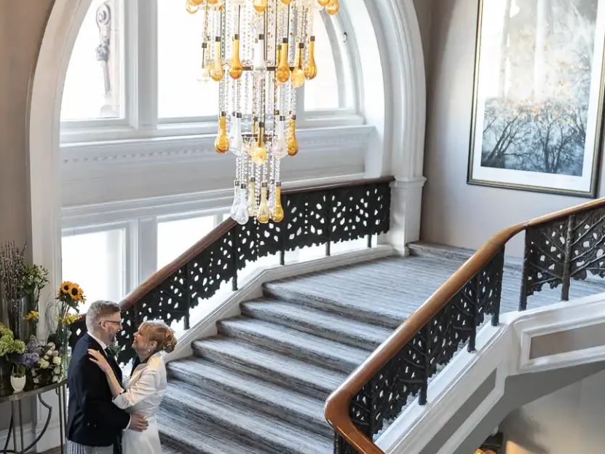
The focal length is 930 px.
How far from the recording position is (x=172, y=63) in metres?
9.32

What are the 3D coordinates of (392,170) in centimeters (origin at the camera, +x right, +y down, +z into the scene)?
(102, -65, 1110)

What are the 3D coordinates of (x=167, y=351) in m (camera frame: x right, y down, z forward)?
(-0.85, 0.78, 5.77)

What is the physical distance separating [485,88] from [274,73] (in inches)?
224

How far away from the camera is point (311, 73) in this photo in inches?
214

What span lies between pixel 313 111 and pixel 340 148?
52 centimetres

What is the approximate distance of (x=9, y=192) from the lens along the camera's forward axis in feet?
23.4

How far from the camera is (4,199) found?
23.3 feet

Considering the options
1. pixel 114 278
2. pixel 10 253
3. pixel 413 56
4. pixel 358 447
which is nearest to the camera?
pixel 358 447

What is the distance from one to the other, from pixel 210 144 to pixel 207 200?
569mm

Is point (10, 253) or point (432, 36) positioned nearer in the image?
point (10, 253)

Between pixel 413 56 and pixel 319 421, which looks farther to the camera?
pixel 413 56

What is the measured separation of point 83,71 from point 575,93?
16.6 ft

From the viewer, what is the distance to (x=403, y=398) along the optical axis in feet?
23.3

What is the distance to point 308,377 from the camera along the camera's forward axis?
802 centimetres

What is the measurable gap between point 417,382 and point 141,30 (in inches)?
168

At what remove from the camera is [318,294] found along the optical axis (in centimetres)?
928

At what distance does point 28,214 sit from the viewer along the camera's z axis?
23.8ft

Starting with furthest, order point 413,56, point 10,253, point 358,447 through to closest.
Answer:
point 413,56
point 10,253
point 358,447

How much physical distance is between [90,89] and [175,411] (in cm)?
309

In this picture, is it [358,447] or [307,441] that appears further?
[307,441]

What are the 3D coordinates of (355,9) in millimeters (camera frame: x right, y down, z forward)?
(569, -2416, 10645)

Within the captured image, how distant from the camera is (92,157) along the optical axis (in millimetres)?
8441
